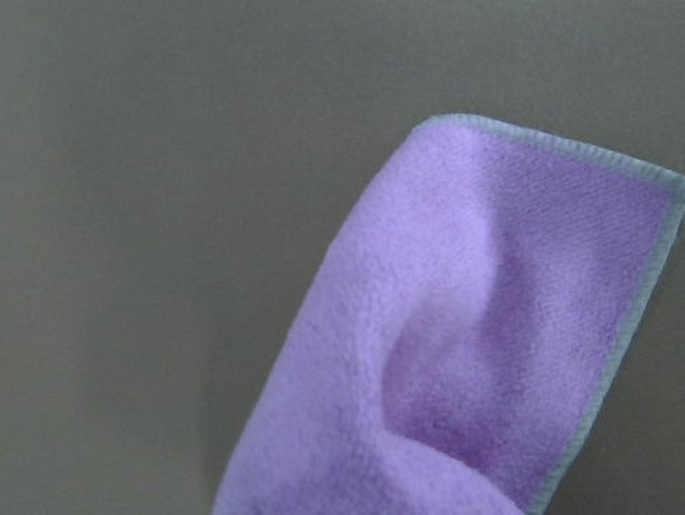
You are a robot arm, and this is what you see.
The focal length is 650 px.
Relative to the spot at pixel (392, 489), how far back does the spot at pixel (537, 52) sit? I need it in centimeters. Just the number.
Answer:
7.3
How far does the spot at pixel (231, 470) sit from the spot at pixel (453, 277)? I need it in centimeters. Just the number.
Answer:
8.4
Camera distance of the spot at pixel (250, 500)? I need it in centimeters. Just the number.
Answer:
14.5
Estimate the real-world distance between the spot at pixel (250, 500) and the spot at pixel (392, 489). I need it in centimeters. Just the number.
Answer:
3.2
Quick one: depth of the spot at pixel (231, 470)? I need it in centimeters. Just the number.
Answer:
15.2
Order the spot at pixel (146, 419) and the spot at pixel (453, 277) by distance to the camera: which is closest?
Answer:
spot at pixel (453, 277)
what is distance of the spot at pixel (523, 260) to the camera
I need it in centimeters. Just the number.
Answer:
20.1
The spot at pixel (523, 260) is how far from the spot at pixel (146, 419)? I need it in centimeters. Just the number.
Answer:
13.7
